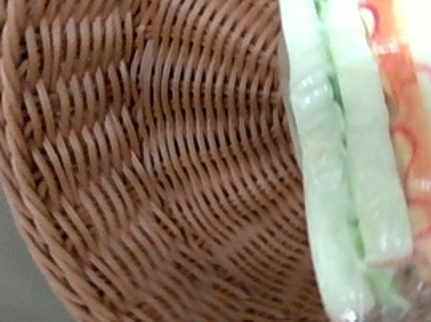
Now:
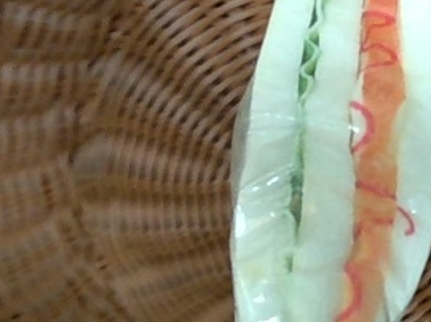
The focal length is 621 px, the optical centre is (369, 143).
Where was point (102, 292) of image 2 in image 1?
[208, 268]
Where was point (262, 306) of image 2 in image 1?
moved
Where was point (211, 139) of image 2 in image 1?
[256, 88]
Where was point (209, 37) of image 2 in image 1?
out of view
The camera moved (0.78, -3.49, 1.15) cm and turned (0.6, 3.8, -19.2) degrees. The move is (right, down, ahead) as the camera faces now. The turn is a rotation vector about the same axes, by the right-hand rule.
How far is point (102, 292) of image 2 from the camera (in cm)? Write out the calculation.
Same point in image 1: (208, 268)
Lens distortion: small
With the camera's turn undone = (208, 268) rotated by (-0.6, -3.8, 19.2) degrees = (129, 209)
Parallax in y = 209 - 292 = -83 px
Pixels from centre = 209 - 143 = 66 px
Depth = (focal length · move down - pixels from centre · move ahead) / parallax = (621 · (-3.49) - 66 · 1.15) / (-83) = (-2167.29 - 75.9) / (-83) = -2243.19 / (-83) = 27.0 cm
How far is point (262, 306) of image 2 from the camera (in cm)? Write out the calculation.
Same point in image 1: it moved, so can't triangulate
Depth ≈ 13.4 cm
